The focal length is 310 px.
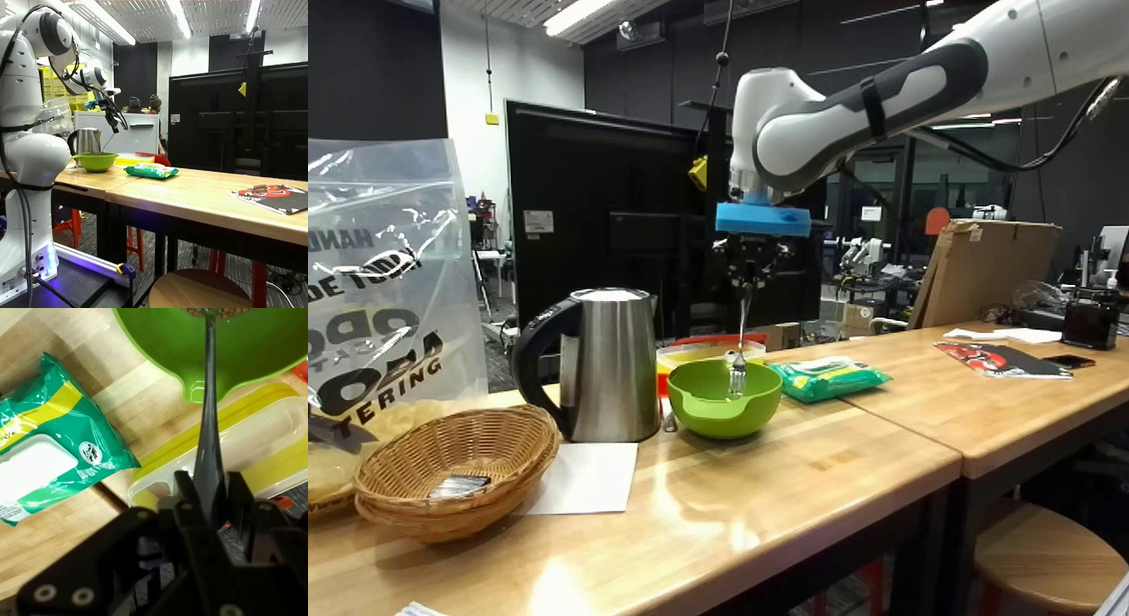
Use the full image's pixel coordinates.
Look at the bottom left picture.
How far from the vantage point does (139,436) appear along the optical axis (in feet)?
1.317

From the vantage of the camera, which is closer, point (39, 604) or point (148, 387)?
point (39, 604)

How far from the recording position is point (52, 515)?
0.495 m

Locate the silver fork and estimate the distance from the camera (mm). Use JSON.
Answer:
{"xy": [209, 398], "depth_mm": 166}

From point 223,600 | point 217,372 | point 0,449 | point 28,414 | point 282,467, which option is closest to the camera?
point 223,600

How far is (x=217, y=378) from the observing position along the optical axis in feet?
0.903

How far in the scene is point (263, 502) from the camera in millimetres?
133

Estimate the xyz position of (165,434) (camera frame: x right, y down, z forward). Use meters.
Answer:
(0.014, -0.035, 0.401)

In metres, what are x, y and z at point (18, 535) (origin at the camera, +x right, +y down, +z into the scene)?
(-0.225, 0.121, 0.522)

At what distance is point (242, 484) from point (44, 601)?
0.347 feet

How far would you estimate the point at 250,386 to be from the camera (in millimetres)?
344

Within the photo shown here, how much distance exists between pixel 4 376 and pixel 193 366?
0.207 metres

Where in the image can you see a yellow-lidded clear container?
(264, 441)

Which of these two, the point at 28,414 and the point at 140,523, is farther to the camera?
the point at 28,414

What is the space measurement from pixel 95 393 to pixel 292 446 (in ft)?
0.829

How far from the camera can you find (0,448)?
0.349 m

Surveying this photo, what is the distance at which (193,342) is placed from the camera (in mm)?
293

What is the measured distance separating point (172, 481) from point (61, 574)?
0.318 metres

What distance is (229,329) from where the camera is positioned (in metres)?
0.292

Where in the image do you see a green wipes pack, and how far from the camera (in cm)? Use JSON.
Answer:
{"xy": [25, 449], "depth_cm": 33.9}
